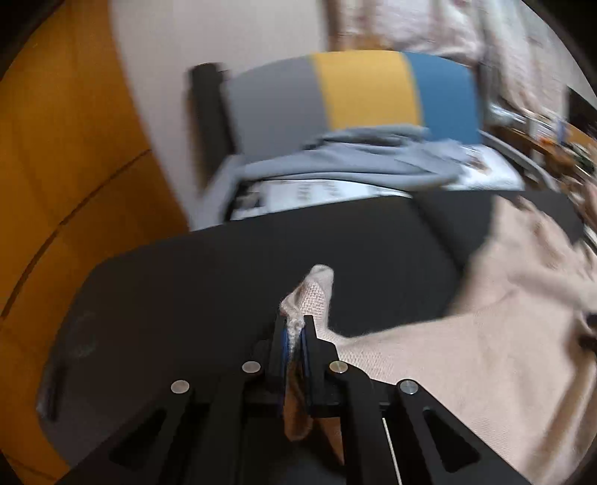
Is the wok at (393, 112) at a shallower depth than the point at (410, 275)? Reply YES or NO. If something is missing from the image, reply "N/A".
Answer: N/A
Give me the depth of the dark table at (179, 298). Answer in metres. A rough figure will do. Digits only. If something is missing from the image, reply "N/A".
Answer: 0.33
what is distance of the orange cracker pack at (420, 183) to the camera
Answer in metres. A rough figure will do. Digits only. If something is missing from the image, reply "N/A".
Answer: N/A
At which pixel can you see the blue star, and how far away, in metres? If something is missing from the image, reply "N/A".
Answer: N/A
